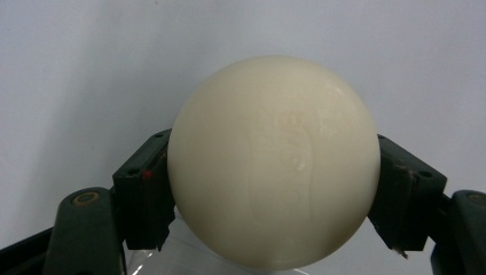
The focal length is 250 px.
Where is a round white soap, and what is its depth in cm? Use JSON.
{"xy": [274, 147], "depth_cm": 6.7}
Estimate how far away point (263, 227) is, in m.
0.070
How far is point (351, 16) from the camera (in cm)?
12.3
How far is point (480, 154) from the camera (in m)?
0.122
